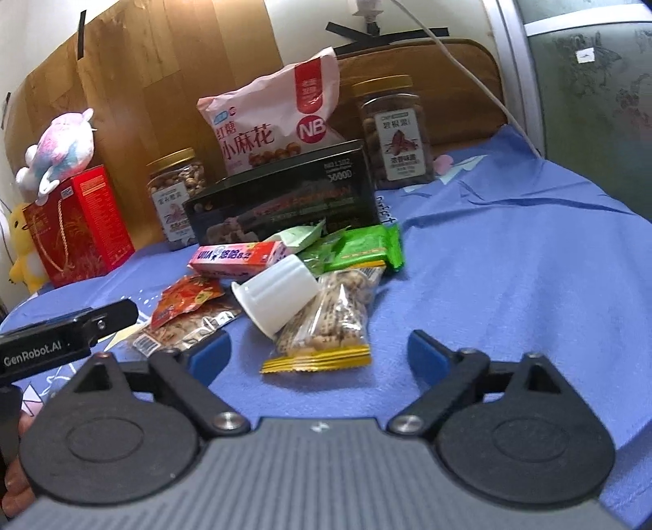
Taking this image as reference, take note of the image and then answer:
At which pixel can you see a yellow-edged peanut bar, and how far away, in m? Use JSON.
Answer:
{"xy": [326, 326], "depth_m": 0.161}

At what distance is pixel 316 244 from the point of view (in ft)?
0.84

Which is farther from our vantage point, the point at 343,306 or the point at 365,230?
the point at 365,230

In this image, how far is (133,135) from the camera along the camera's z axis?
46.8 centimetres

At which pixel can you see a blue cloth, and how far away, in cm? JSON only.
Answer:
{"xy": [509, 261], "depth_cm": 19.2}

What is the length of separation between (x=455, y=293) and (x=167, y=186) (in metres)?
0.43

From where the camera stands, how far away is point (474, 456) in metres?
0.04

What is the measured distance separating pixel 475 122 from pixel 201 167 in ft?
1.61

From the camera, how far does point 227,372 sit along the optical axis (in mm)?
177

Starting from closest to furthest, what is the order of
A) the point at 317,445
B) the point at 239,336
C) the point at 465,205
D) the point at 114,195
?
the point at 317,445 → the point at 239,336 → the point at 465,205 → the point at 114,195

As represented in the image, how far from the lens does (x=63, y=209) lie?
0.40 meters

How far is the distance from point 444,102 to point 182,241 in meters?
0.50

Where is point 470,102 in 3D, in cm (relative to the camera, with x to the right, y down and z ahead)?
(26.9, -28.6, 43.8)

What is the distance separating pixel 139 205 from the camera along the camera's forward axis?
1.742 ft

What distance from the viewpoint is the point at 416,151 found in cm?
39.2

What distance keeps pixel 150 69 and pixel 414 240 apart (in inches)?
21.18

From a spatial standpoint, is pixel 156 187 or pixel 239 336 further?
pixel 156 187

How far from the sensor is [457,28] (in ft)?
1.27

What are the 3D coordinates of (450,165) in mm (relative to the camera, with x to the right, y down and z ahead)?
(202, -151, 426)
